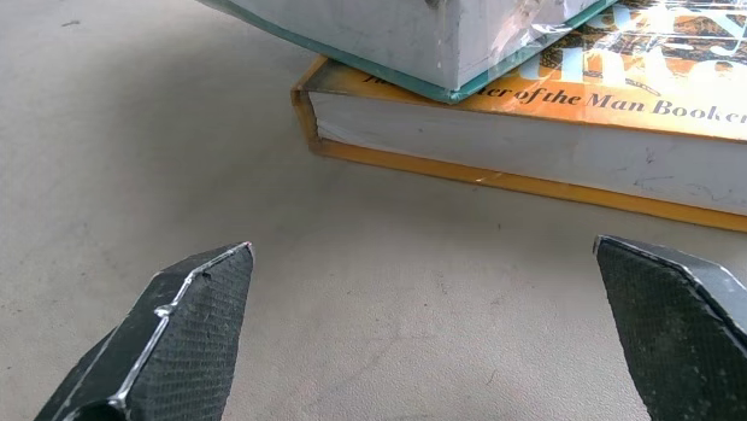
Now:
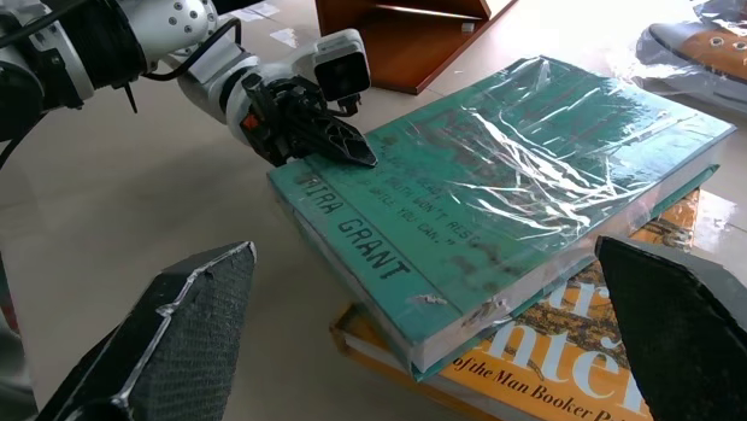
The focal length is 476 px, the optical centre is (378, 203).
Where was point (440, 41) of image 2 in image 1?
out of view
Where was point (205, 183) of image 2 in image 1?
out of view
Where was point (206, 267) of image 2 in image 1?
on the gripper
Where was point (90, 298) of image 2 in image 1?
out of view
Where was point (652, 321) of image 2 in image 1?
on the gripper
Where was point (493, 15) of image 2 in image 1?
out of view
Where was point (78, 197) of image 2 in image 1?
out of view
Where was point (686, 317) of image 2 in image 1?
on the gripper
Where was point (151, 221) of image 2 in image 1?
out of view
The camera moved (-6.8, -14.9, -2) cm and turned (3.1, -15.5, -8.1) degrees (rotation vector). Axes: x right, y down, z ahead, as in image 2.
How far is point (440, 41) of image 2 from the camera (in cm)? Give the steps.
Match in image 1: out of view, so can't triangulate
Estimated depth ≈ 58.2 cm
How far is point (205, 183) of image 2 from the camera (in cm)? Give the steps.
Match in image 1: out of view, so can't triangulate
Estimated depth ≈ 41.6 cm
